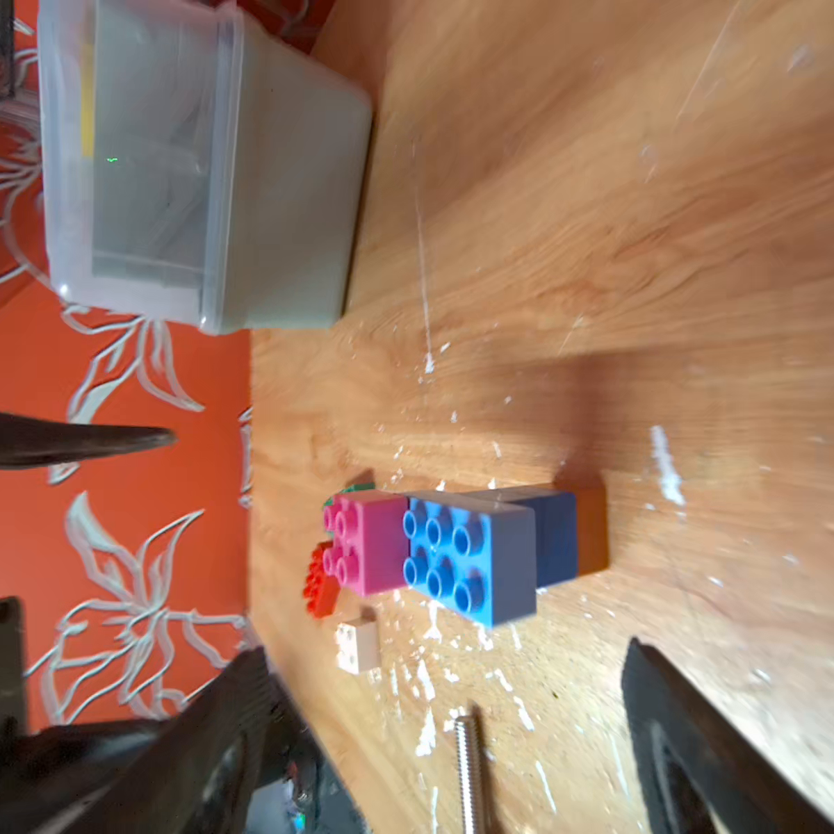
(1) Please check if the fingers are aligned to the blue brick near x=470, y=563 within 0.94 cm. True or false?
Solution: false
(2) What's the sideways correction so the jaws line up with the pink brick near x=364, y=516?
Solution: left by 3.0 cm
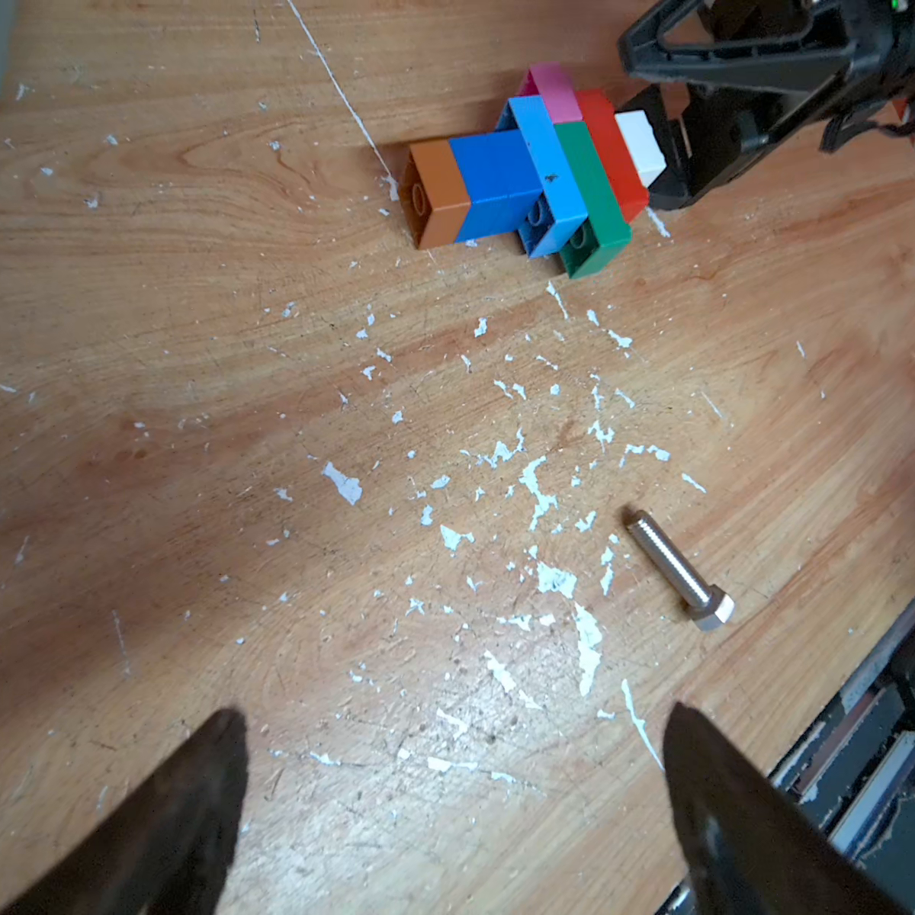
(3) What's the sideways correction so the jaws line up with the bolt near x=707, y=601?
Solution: right by 13.3 cm
